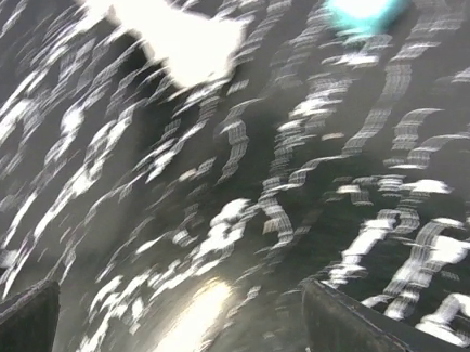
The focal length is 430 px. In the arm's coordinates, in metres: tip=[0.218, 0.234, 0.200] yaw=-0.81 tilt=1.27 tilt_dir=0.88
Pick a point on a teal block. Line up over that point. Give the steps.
Teal block: at (366, 1)
Spot straight below the gripper: (272, 351)
Error right in the image ≈ 0.106 m
Error up in the image ≈ 0.269 m
Image right, in the arm's axes = (cos(yaw), sin(yaw)) = (cos(-0.81), sin(-0.81)) = (0.689, -0.724)
Image up, in the arm's axes = (-sin(yaw), cos(yaw)) = (0.724, 0.689)
Move = error right · image right + error up · image up = 0.106 · (0.689, -0.724) + 0.269 · (0.724, 0.689) = (0.268, 0.109) m
Target = tip + move = (0.218, 0.234) + (0.268, 0.109) = (0.486, 0.343) m
Distance to move = √(0.268² + 0.109²) = 0.289 m
Lined up before the move (within 0.02 m)? 0.289 ≥ 0.02, so no
